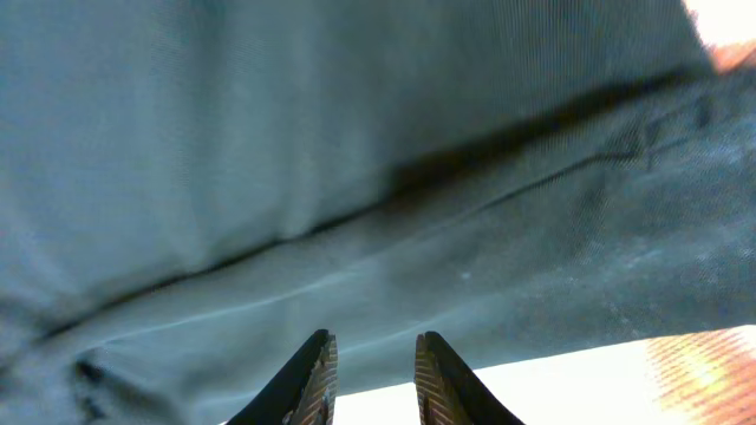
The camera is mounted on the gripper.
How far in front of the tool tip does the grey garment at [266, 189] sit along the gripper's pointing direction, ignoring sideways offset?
76 mm

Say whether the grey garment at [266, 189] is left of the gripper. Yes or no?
Yes

